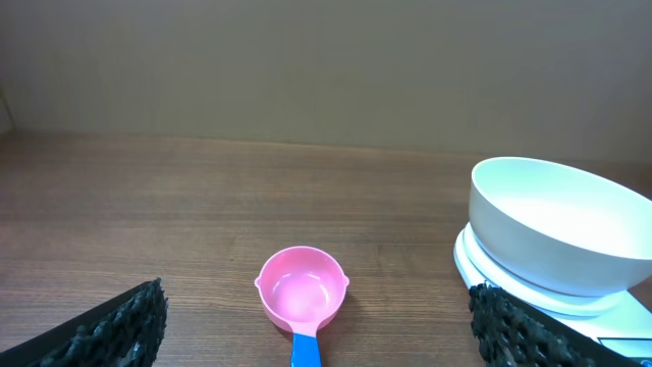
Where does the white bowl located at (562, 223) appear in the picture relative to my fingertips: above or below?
Above.
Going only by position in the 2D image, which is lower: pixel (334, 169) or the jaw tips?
The jaw tips.
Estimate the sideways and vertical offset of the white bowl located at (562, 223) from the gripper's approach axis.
26.1 cm right and 12.6 cm down.
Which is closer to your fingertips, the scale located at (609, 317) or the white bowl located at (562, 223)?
The scale.
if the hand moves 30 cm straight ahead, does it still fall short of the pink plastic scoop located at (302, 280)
No.
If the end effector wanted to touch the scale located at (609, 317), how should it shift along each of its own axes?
24.8 cm right, 15.8 cm down and 13.5 cm forward.
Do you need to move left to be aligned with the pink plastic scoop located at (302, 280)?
Yes.
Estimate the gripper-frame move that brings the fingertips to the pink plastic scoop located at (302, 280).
2.4 cm left, 15.5 cm down and 17.8 cm forward.
